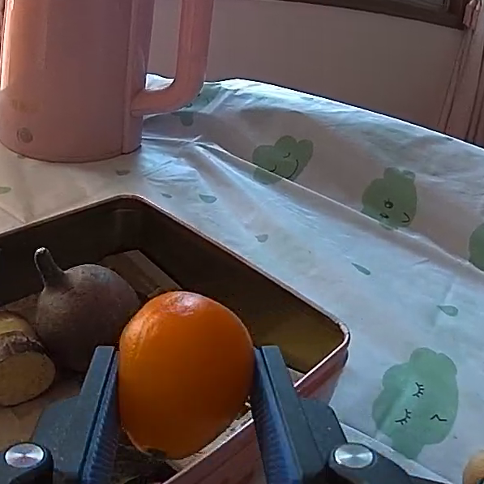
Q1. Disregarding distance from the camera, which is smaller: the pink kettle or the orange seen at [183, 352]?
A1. orange

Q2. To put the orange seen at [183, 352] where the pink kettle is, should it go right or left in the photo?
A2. left

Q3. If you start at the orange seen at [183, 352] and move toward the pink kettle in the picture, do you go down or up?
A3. up

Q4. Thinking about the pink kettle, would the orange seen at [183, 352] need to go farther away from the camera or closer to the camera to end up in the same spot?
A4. farther

